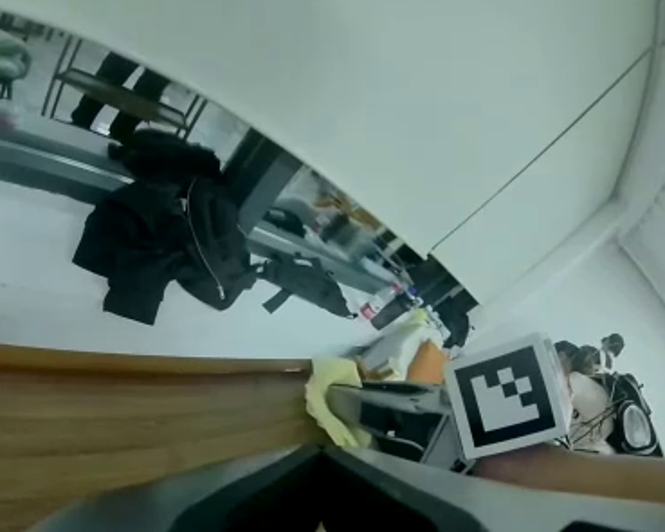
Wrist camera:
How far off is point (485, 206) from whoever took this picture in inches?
Somewhere near 46.9 in.

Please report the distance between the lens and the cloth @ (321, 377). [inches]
9.9 in.

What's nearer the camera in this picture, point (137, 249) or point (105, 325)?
That's point (105, 325).

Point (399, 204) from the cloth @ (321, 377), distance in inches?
approx 31.1 in

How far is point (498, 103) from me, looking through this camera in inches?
Depth: 30.1 in.

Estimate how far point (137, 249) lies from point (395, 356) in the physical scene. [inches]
Roughly 38.1 in in a straight line.

